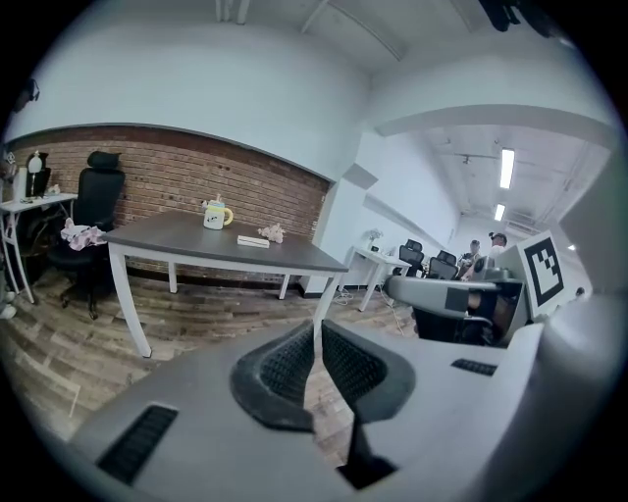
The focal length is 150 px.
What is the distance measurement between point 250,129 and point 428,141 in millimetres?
3177

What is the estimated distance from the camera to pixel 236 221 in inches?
51.12

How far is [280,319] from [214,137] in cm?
169.5

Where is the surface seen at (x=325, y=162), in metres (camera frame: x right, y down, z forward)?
(0.108, -0.898, 1.382)

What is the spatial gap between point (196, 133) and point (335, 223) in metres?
1.556

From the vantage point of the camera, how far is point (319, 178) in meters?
1.532

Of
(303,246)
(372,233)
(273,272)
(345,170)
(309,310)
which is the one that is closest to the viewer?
(273,272)

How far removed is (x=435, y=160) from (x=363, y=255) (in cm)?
270.5

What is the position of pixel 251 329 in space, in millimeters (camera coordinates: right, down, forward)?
(-506, 645, 1054)

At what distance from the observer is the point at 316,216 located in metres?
1.675

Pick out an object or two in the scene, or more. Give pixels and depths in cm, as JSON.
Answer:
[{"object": "case", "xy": [252, 241], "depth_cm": 71.5}]

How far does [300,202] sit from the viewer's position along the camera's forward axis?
60.55 inches

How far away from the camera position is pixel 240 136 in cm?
96.4

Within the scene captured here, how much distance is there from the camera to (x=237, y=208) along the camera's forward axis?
126.7 centimetres

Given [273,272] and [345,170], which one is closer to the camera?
[273,272]

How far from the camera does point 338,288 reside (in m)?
2.244

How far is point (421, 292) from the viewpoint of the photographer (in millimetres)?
105

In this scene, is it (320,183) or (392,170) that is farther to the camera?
(392,170)
